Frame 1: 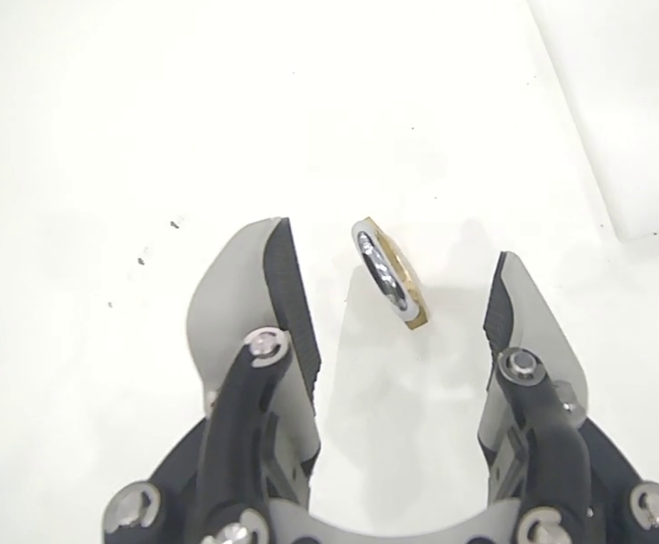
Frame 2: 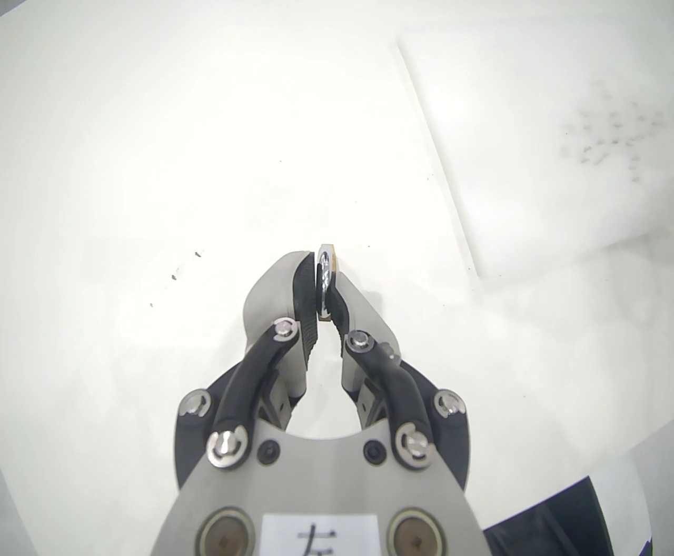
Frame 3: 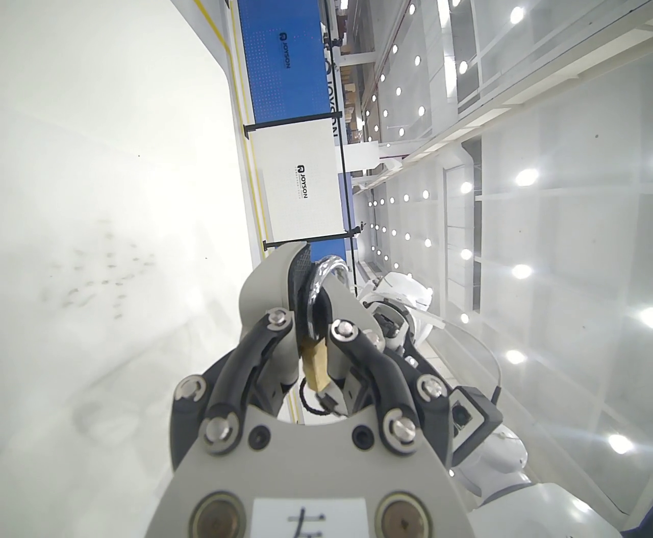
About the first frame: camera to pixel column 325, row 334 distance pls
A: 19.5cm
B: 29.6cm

A

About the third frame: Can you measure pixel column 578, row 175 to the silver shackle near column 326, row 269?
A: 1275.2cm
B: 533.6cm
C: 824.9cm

B

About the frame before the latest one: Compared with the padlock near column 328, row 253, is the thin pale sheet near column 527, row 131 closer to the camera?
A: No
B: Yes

A

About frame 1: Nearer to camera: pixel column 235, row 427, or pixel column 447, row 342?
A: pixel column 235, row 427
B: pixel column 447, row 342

A

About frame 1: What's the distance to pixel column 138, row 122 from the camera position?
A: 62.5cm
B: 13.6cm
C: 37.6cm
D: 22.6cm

D

